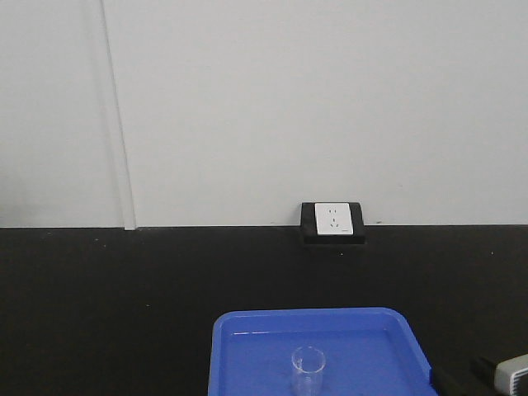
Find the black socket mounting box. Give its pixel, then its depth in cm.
(322, 223), 97.1 cm
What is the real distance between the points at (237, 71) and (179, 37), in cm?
13.9
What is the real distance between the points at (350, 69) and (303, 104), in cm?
12.6
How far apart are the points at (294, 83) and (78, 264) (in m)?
0.633
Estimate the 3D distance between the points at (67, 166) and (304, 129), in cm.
57.7
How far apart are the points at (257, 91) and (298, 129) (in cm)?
12.8
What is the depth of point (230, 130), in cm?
94.7
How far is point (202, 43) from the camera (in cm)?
86.4
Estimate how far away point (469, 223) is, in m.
1.057
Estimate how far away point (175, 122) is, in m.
0.932
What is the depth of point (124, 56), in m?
0.877
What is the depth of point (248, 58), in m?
0.879
